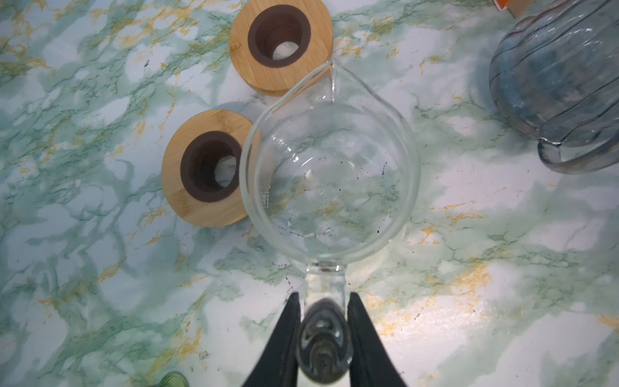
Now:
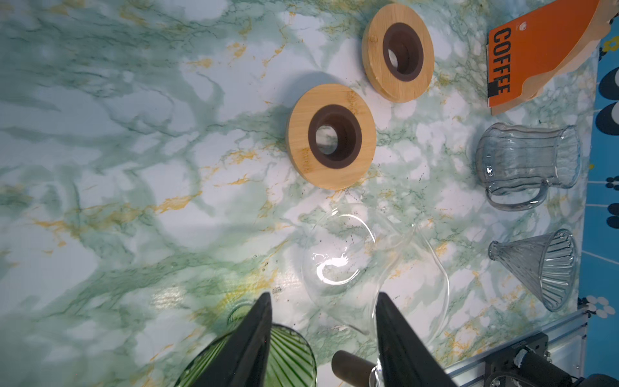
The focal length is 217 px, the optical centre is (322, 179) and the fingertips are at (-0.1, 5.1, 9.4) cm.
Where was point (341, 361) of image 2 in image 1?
out of view
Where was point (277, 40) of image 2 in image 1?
[168, 103]
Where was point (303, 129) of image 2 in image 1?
[175, 172]
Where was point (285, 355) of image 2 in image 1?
out of view
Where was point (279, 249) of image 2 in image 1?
[199, 305]
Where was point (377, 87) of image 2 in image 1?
[260, 90]
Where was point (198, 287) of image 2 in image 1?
[131, 351]
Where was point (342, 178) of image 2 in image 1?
[226, 210]
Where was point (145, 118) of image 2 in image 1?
[88, 208]
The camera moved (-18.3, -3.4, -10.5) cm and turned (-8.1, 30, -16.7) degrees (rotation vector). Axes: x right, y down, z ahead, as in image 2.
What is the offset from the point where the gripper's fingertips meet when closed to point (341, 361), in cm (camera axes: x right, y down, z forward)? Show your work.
Match in image 1: out of view, so can't triangulate
Depth ≈ 21.7 cm
Right of the camera ≈ 1.9 cm
Down from the camera ≈ 17.1 cm
Offset = (right, down, depth) - fingertips = (1.9, 17.1, 21.7) - (-0.1, 5.1, 9.4) = (2.0, 12.0, 12.3) cm
Between the fingers? no
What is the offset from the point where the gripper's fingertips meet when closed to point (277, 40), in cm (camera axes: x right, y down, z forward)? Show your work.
Match in image 1: (168, 103)
Lens distortion: small
Without the rotation = (168, 103) rotated by (8.1, -30, 16.7) degrees = (-112, -145)
Disparity in x = -112 - 277 = -389 px
Pixels from centre = -112 - 322 = -434 px
Depth = (focal length * move right - pixels from centre * move ahead) / disparity = (217 * (-18.3) - (-434) * (-10.5)) / (-389) = (-3971.1 - 4557) / (-389) = -8528.1 / (-389) = 21.9 cm
Right of the camera ≈ -4.6 cm
Down from the camera ≈ -13.0 cm
Offset = (right, down, depth) - fingertips = (-4.6, -13.0, 21.9) - (-0.1, 5.1, 9.4) = (-4.5, -18.1, 12.5) cm
Between the fingers? no
